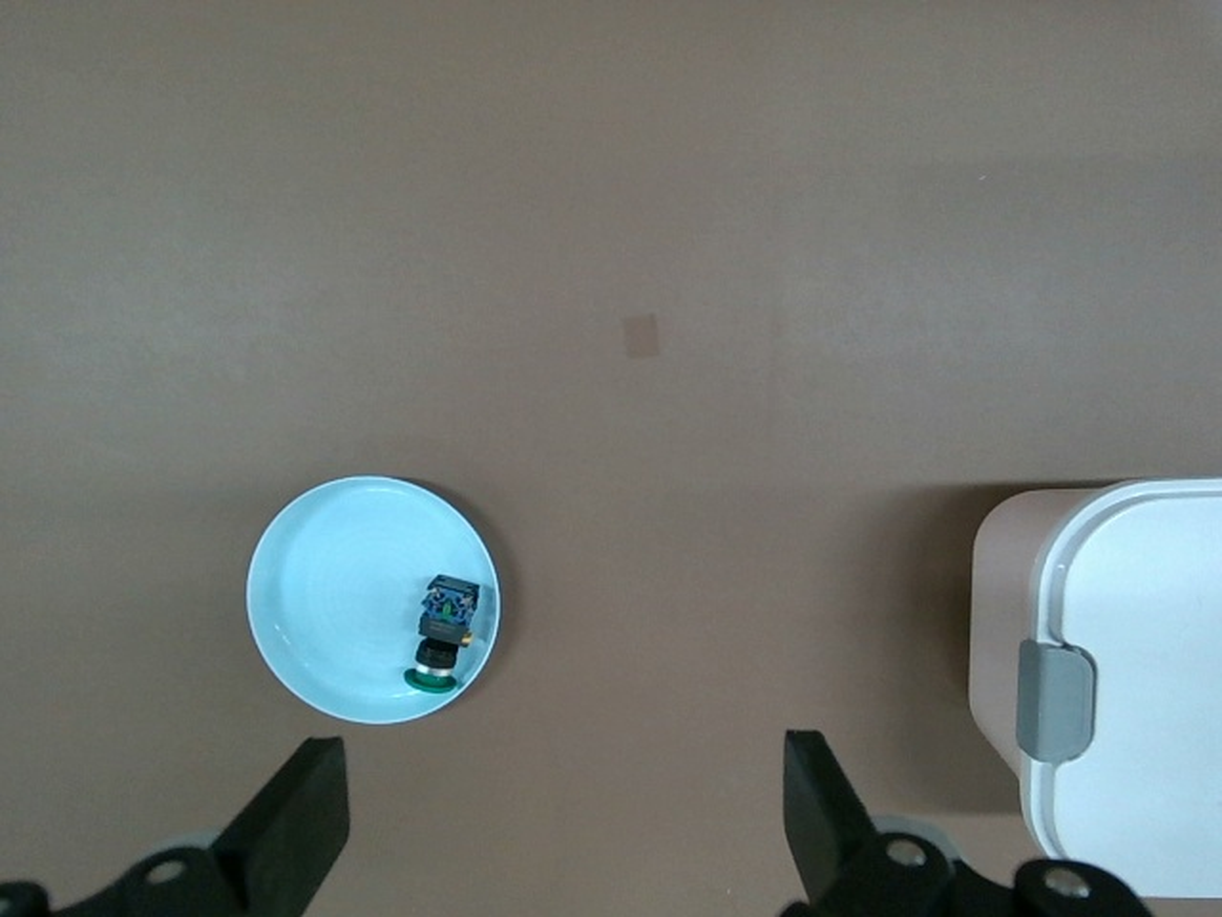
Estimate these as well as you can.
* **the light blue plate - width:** 183 mm
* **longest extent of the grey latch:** 63 mm
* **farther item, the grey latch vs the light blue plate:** the light blue plate
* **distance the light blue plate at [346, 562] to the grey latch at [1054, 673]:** 464 mm
